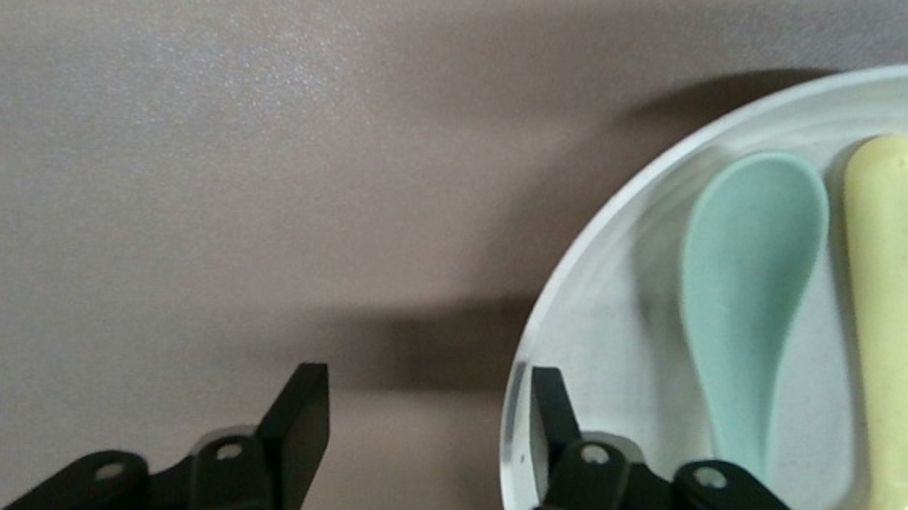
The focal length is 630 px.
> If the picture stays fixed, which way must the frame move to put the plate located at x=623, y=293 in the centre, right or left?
Right
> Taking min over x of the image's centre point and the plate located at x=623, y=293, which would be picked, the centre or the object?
The centre
